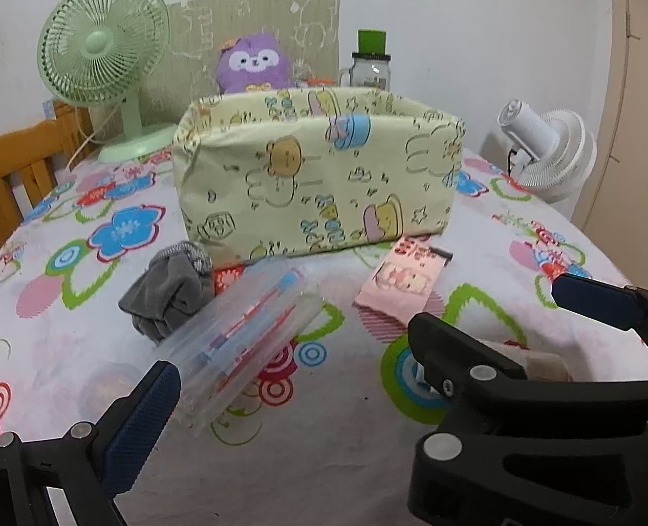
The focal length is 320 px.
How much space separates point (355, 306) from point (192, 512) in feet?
0.473

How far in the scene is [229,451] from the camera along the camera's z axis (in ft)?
0.384

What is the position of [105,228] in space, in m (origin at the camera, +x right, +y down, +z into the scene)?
(-0.218, -0.037, 0.260)

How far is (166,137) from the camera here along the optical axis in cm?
47.0

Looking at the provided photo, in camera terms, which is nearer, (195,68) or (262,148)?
(262,148)

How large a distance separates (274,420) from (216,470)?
1.44 inches

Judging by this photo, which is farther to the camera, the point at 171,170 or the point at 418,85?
the point at 418,85

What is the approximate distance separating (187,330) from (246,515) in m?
0.090

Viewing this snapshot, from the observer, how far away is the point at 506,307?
0.189 metres

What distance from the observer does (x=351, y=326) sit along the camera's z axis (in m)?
0.177

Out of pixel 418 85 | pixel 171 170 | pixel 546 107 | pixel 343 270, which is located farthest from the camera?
pixel 546 107

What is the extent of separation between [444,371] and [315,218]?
0.141 m

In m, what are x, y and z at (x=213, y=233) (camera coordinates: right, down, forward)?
(-0.068, -0.019, 0.186)

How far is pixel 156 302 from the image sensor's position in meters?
0.141

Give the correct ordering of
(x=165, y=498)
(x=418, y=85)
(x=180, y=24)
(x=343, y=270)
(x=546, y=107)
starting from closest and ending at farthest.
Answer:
(x=165, y=498) → (x=343, y=270) → (x=180, y=24) → (x=418, y=85) → (x=546, y=107)

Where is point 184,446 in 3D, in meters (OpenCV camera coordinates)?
(-0.063, 0.084, 0.116)

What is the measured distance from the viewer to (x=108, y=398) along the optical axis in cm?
12.8

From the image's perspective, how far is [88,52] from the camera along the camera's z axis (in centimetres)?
26.7

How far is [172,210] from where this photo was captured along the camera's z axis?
0.926 ft

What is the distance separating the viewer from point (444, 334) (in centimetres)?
9.2

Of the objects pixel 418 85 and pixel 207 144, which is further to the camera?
pixel 418 85

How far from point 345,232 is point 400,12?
0.648 metres

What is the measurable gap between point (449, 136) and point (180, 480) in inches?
9.88
